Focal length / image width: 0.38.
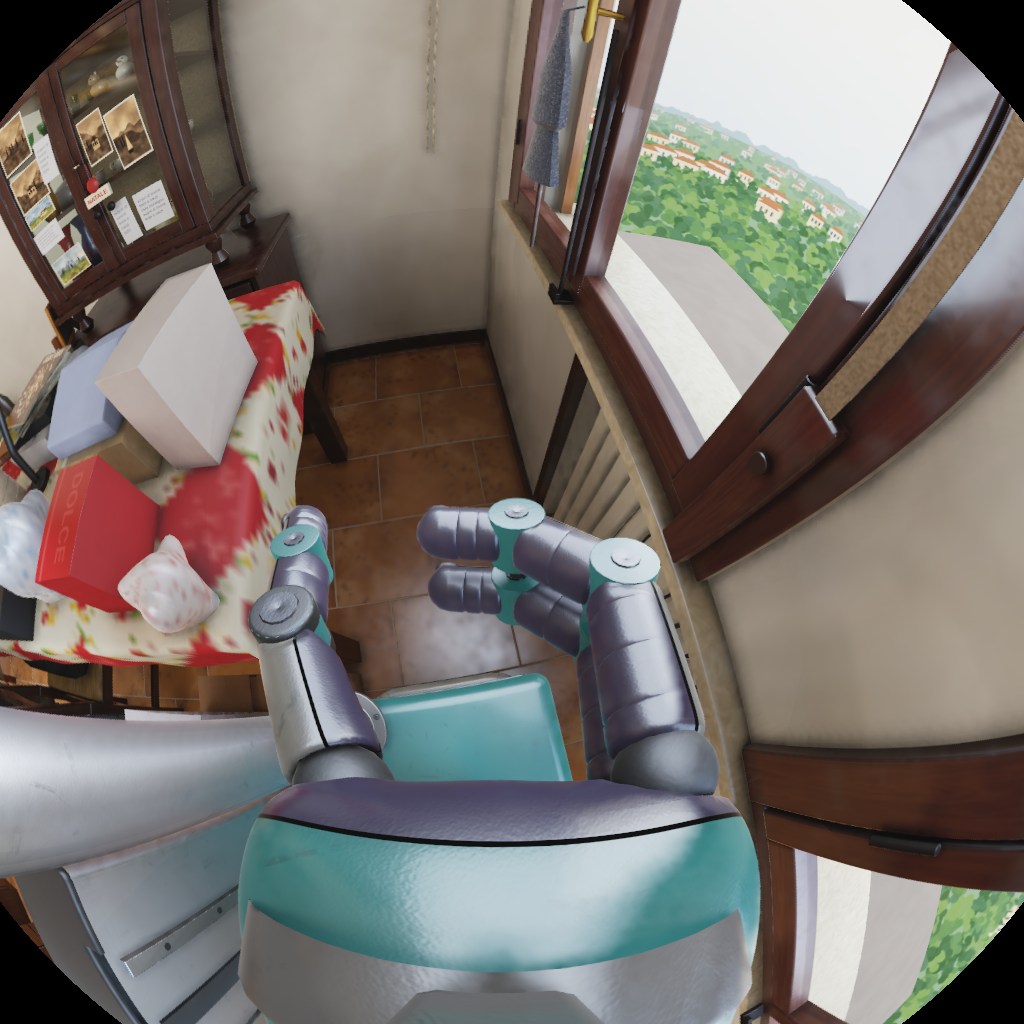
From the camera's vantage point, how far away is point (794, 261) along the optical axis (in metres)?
17.12

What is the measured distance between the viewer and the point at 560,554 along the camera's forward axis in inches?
3.16

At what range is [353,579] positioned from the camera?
130.0cm

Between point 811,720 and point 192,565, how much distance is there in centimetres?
88.9

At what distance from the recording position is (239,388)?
62.0cm

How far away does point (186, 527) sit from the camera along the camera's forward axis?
1.686 ft

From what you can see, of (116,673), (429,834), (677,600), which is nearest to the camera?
(429,834)

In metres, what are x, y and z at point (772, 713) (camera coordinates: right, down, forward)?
(0.314, 0.243, 0.350)

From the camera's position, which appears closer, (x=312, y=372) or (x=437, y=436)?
(x=312, y=372)

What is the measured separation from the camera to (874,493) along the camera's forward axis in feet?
0.71

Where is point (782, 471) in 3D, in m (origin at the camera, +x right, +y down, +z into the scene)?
(0.231, -0.035, 0.275)

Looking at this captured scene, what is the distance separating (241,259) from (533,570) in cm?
135.9

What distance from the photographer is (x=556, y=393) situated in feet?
3.20

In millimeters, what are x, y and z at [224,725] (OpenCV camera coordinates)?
(-152, 113, 143)

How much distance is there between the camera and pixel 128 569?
1.343ft

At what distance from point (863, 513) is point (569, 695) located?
115.3cm

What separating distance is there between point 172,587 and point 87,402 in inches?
17.54

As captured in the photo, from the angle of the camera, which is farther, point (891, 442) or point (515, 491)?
point (515, 491)

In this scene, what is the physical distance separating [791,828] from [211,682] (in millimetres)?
1237

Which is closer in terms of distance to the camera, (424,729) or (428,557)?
(424,729)

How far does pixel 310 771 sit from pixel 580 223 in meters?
0.75

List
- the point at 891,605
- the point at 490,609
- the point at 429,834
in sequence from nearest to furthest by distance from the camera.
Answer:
the point at 429,834 < the point at 490,609 < the point at 891,605

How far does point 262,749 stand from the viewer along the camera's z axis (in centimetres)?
15.4
